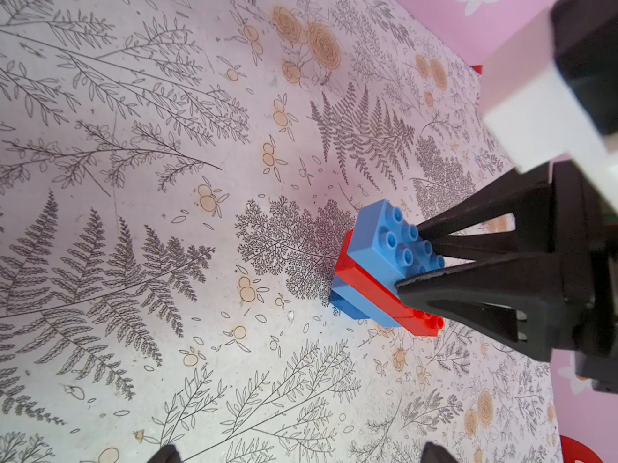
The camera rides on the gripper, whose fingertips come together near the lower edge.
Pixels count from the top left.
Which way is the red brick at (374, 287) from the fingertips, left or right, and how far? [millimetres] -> That's 41 mm right.
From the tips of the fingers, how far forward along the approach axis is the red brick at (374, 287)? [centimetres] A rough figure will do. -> The red brick at (374, 287): 11 cm.
